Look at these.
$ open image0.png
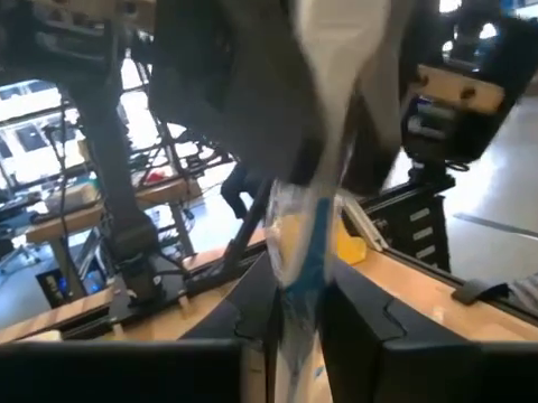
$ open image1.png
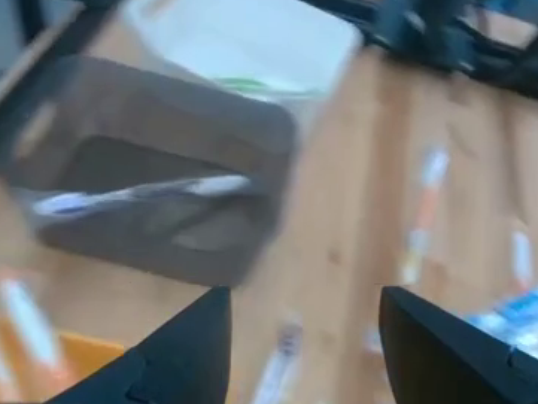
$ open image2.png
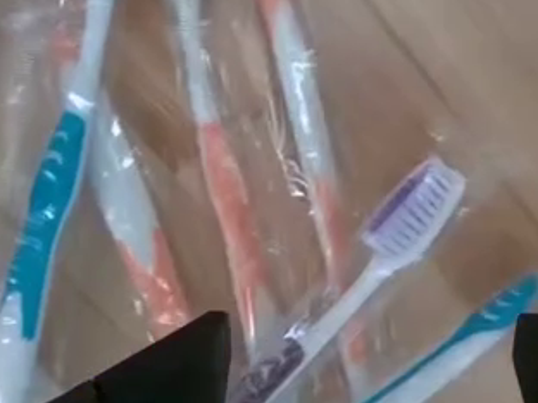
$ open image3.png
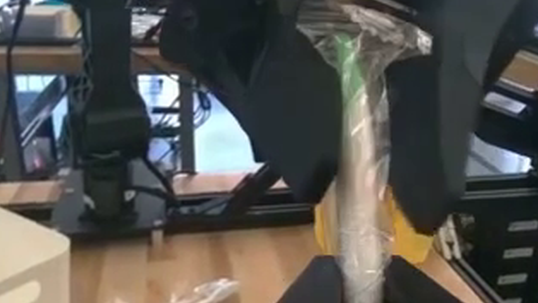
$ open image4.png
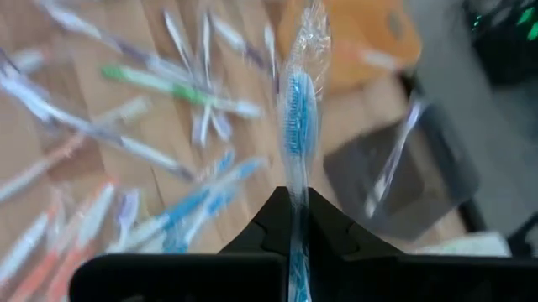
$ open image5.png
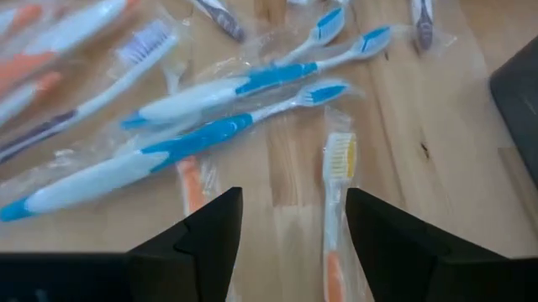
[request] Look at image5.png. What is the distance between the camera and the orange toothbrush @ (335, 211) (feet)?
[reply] about 0.5 feet
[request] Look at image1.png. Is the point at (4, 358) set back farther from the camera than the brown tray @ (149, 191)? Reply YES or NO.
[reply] NO
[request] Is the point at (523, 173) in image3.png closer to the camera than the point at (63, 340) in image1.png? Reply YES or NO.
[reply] NO
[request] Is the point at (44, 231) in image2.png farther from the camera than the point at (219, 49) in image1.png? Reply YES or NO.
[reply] NO
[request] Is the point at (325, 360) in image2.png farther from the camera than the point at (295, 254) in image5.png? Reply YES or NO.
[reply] YES
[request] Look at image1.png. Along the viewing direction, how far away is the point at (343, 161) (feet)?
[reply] about 1.6 feet
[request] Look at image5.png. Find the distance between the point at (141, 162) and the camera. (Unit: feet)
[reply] about 0.4 feet
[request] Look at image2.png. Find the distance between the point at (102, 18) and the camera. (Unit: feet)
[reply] about 0.5 feet
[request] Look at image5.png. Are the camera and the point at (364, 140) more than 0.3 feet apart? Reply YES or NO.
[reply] YES
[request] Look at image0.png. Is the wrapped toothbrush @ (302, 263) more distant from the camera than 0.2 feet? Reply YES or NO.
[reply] YES
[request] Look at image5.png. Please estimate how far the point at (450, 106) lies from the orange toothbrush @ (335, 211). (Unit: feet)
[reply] about 0.4 feet
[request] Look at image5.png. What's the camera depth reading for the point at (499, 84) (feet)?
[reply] about 0.6 feet
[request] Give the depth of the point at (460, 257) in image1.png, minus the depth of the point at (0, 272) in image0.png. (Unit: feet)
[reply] -10.7 feet
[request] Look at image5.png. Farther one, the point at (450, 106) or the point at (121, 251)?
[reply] the point at (450, 106)
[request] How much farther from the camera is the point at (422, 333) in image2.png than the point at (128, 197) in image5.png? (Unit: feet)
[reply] 0.1 feet
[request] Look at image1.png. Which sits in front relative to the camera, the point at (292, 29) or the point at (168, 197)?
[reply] the point at (168, 197)
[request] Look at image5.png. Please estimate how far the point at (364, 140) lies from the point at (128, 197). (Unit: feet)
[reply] about 0.5 feet
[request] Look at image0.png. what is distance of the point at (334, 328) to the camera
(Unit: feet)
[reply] about 0.3 feet
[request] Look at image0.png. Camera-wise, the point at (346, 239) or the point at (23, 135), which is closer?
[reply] the point at (346, 239)
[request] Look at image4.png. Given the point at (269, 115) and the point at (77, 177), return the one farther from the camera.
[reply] the point at (269, 115)
